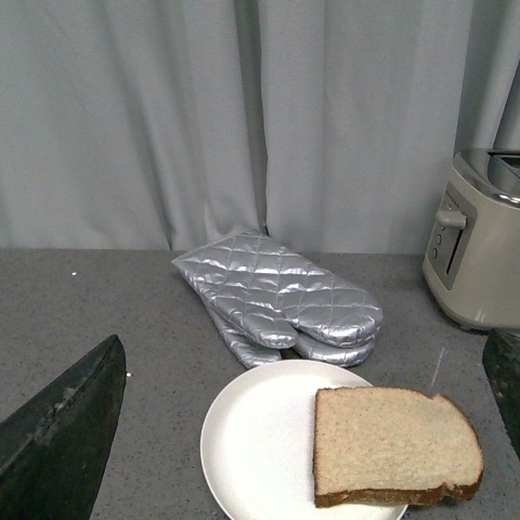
If the image were mistakenly rotated 180 degrees, which side of centre would the bread near (389, 444) land on, left or right?
Answer:
left
Splitting the picture with one vertical line so the toaster near (514, 257) and the bread near (389, 444) land on different sides, which side gets the toaster near (514, 257): left or right?
Answer:
right
